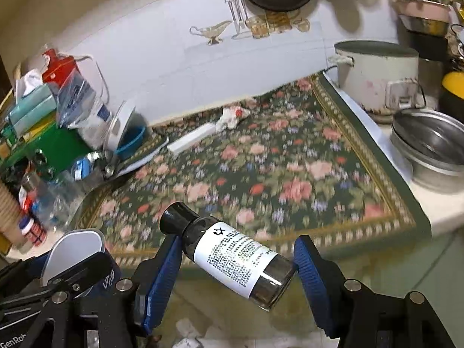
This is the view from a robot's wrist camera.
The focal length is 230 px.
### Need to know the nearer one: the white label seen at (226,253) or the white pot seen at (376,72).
The white label.

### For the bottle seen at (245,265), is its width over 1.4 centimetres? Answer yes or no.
Yes.

